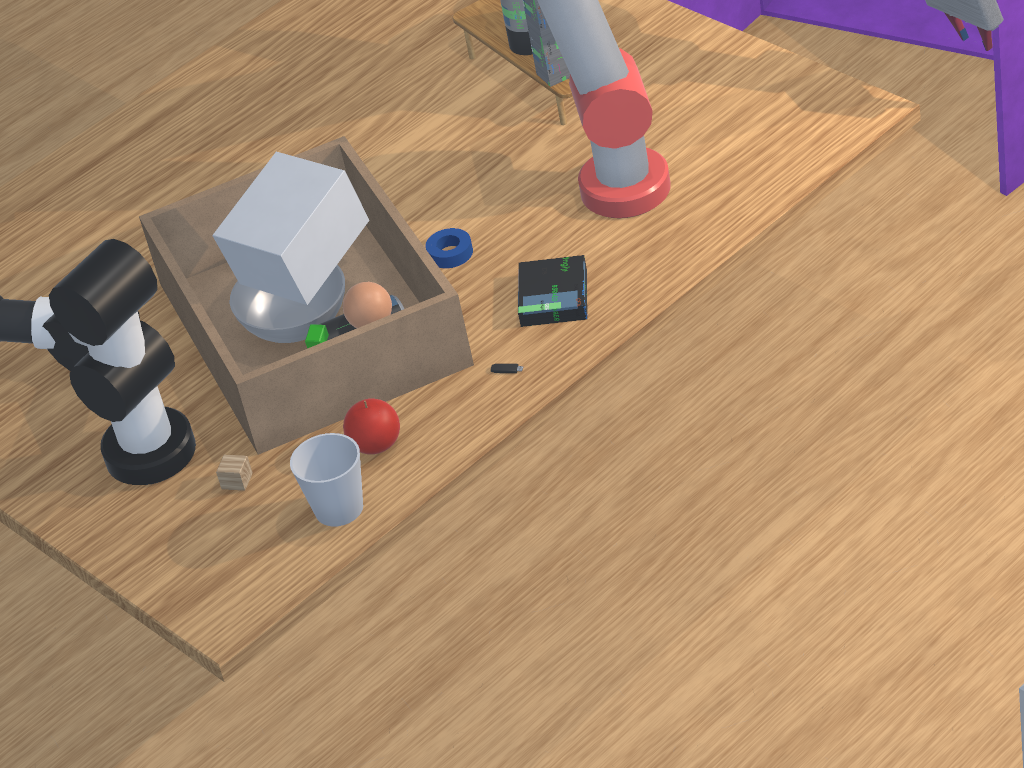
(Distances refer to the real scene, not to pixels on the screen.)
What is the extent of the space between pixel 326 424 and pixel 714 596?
0.821 m

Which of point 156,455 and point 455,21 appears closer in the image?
point 156,455

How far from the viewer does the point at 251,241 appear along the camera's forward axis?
3448mm

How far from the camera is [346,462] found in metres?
3.310

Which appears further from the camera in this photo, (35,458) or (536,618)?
(536,618)

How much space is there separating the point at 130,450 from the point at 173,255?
37.4 cm

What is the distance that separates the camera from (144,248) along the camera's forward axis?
3776 millimetres

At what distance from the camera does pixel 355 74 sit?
4.009 m

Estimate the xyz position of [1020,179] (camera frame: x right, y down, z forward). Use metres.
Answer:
(0.858, -0.345, 4.585)

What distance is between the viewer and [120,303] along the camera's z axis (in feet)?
10.586

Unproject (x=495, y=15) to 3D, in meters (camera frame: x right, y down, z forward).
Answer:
(-0.024, -0.535, 3.947)

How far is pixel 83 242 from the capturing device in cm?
380.8

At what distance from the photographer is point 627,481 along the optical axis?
4214mm

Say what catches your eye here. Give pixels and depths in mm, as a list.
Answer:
- box (291, 227): 3442 mm

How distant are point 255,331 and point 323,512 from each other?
0.344 m

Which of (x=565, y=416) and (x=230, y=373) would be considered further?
(x=565, y=416)

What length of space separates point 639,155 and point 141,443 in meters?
0.775

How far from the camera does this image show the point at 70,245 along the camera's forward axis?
3808 mm
